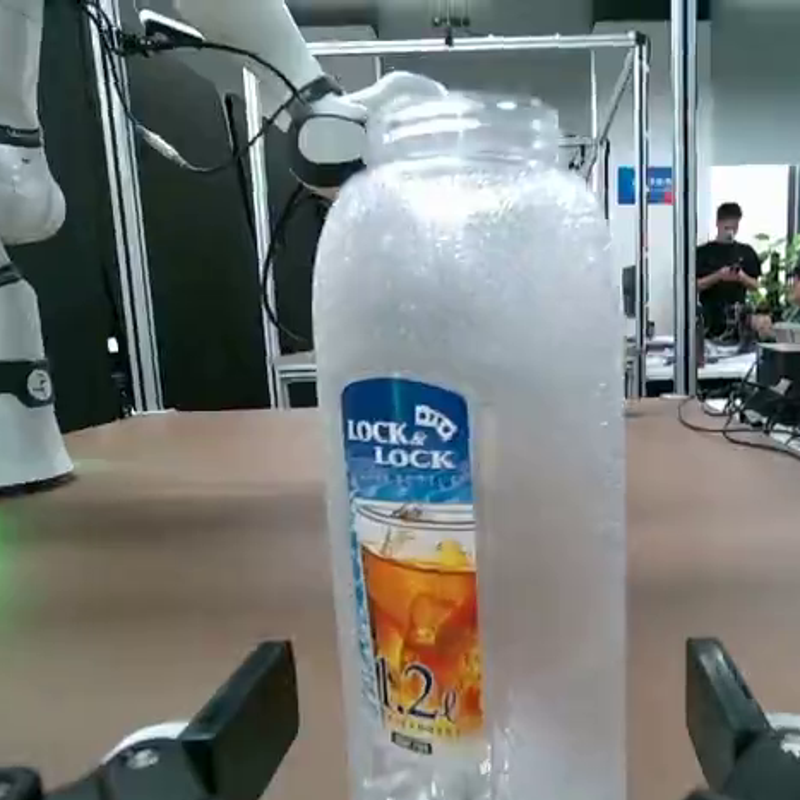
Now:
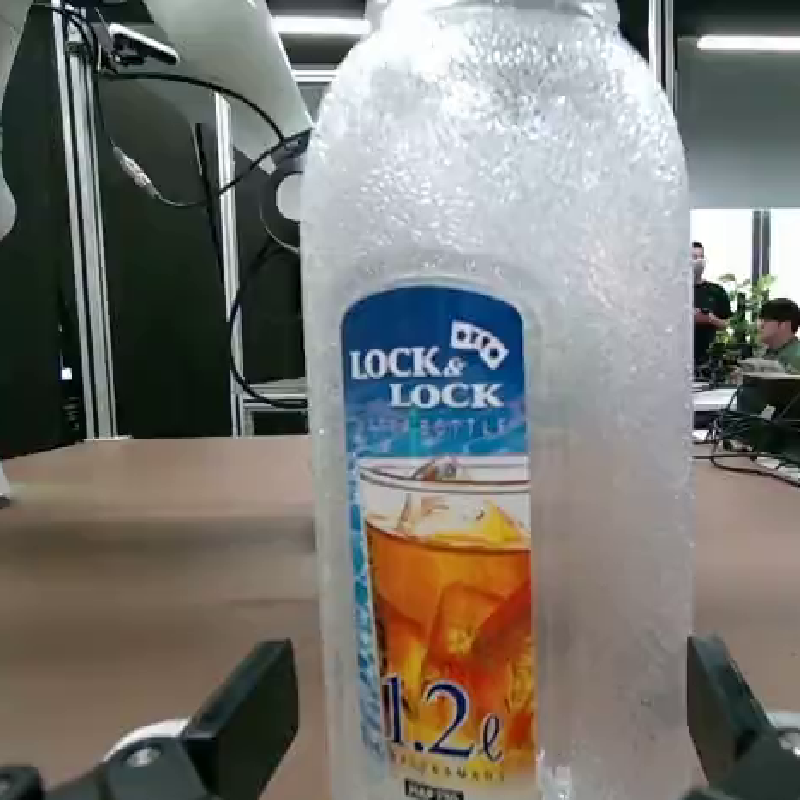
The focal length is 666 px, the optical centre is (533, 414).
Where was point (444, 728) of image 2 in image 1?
[417, 697]
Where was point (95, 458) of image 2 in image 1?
[144, 432]
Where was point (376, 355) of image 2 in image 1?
[364, 425]
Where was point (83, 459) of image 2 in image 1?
[134, 434]
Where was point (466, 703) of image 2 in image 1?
[432, 680]
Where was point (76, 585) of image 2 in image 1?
[137, 556]
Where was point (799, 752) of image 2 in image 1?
on the gripper
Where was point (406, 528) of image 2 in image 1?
[387, 552]
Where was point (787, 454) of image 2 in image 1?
[798, 428]
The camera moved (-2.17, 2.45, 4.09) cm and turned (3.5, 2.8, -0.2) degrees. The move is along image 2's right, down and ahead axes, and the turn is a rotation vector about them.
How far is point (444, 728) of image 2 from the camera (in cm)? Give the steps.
In image 1: (417, 697)
Lens distortion: small
Without the rotation = (417, 697) rotated by (-3.5, -2.8, 0.2) degrees = (378, 749)
Shift in x = 378 - 444 = -66 px
Pixels from centre = 378 - 533 = -155 px
Depth = (focal length * move right - pixels from centre * move ahead) / shift = (666 * (-2.17) - (-155) * 4.09) / (-66) = (-1445.22 - (-633.95)) / (-66) = -811.27 / (-66) = 12.3 cm
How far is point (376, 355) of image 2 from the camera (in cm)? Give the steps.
In image 1: (364, 425)
Lens distortion: small
Without the rotation = (364, 425) rotated by (-3.5, -2.8, 0.2) degrees = (328, 466)
Shift in y = 466 - 355 = 111 px
Pixels from centre = 466 - 414 = 52 px
Depth = (focal length * move down - pixels from centre * move ahead) / shift = (666 * 2.45 - 52 * 4.09) / 111 = (1631.7 - 212.68) / 111 = 1419.02 / 111 = 12.8 cm
